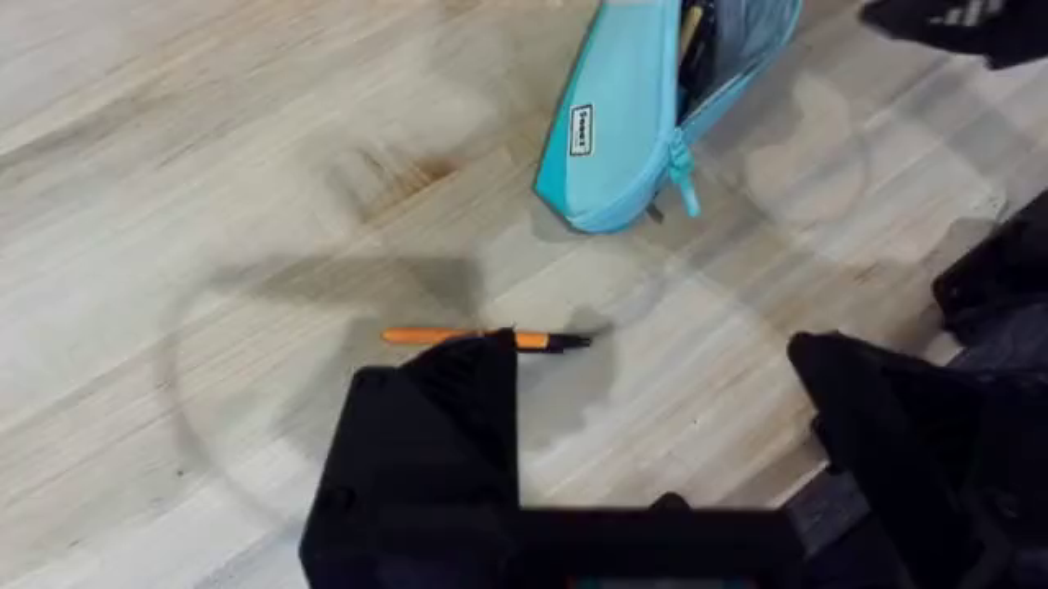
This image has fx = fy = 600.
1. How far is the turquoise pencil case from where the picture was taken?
I'd say 37.4 cm.
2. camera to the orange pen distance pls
42.3 cm from the camera.
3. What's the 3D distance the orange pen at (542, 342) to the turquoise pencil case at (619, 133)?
roughly 15.1 cm
